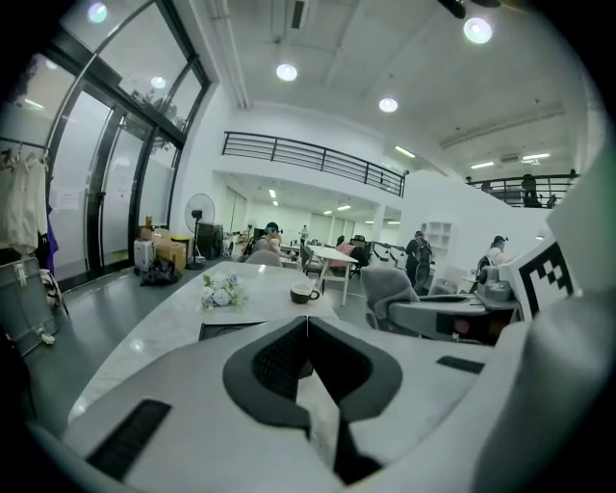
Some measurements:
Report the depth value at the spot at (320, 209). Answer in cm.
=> ~547 cm
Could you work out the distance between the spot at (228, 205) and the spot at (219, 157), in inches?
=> ~68 in
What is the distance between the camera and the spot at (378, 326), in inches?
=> ~7 in
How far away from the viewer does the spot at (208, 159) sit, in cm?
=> ~287 cm
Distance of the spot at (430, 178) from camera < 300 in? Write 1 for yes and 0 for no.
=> 1
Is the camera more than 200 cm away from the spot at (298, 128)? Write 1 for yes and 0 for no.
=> 1
